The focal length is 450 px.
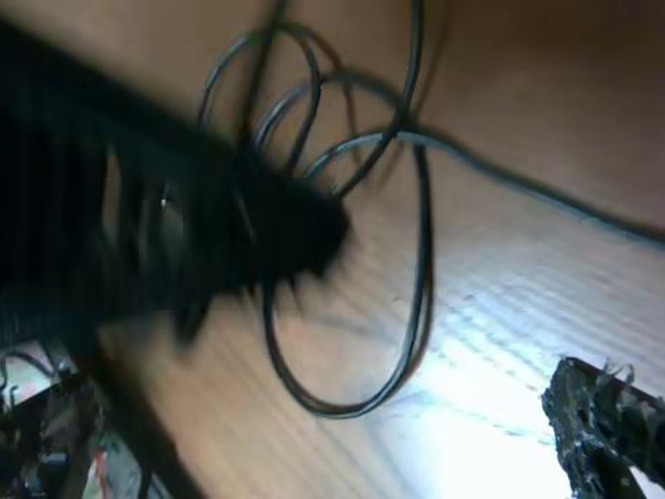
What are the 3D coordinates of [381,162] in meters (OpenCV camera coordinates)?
(0.024, -0.043, 0.227)

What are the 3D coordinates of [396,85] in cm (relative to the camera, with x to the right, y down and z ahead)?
(3.1, -8.0, 22.0)

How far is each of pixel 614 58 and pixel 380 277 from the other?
5.13 inches

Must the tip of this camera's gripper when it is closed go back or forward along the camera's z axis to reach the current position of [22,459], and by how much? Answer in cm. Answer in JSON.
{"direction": "back", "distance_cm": 2.3}

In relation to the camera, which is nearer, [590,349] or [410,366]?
[590,349]

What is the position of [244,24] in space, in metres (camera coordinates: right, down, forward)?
(-0.058, -0.148, 0.291)

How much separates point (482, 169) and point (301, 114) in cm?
11.5

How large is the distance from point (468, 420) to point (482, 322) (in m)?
0.045

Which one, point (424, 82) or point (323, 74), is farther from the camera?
point (323, 74)

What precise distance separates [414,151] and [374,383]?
11.8cm

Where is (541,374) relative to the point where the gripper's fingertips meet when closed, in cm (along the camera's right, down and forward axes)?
(8.7, 1.5, 8.7)

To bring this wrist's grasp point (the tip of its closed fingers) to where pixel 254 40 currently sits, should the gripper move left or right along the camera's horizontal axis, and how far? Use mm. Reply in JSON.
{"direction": "left", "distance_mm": 46}

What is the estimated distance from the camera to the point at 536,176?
0.594 feet

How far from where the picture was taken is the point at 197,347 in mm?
336

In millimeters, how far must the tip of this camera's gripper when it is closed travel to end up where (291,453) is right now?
202

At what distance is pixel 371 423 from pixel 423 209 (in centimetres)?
11.3

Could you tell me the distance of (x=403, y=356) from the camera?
8.73 inches

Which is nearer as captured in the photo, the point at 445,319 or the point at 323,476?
the point at 445,319

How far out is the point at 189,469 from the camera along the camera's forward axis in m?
0.348

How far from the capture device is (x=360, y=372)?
9.40 inches

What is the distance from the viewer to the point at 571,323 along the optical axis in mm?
175

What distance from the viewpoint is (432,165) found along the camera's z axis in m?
0.209

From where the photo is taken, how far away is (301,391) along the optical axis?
26.7cm

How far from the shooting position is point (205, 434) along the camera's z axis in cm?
33.2

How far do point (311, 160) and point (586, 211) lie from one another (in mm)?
142

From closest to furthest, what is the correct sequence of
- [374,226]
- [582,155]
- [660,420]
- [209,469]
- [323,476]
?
[660,420]
[582,155]
[374,226]
[323,476]
[209,469]

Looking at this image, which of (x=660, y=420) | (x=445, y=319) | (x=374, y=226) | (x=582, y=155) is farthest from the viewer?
(x=374, y=226)
